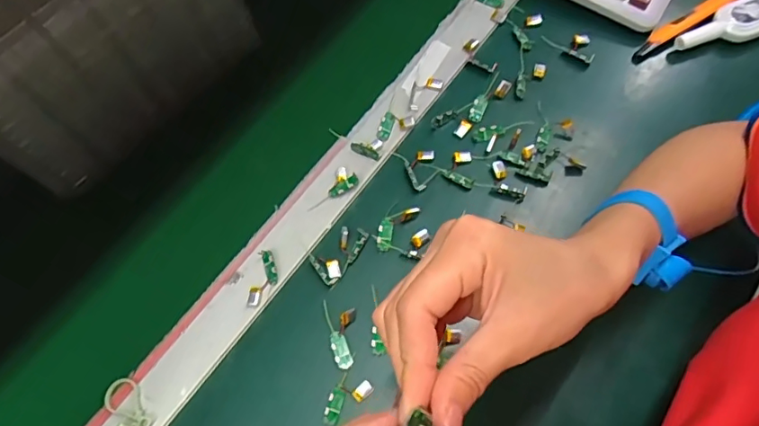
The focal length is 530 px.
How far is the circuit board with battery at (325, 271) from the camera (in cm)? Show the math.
Edges: (309, 254), (331, 287)
Actual size: about 3.2 cm
Size in the image = sqrt((331 - 309)^2 + (287 - 254)^2) = 40 px
Depth = focal length * actual size / size in the image = 530 * 3.2 / 40 = 42.4 cm
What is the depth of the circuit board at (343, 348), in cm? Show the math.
Edges: (333, 331), (347, 369)
Actual size: about 3.1 cm
Size in the image = sqrt((347 - 333)^2 + (369 - 331)^2) = 40 px
Depth = focal length * actual size / size in the image = 530 * 3.1 / 40 = 41.1 cm
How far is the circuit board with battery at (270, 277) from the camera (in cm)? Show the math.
Edges: (269, 250), (255, 307)
Actual size: about 4.9 cm
Size in the image = sqrt((269 - 255)^2 + (307 - 250)^2) = 59 px
Depth = focal length * actual size / size in the image = 530 * 4.9 / 59 = 44.0 cm
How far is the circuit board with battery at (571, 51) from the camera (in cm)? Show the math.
Edges: (540, 37), (594, 56)
Actual size: about 5.5 cm
Size in the image = sqrt((594 - 540)^2 + (56 - 37)^2) = 57 px
Depth = focal length * actual size / size in the image = 530 * 5.5 / 57 = 51.1 cm
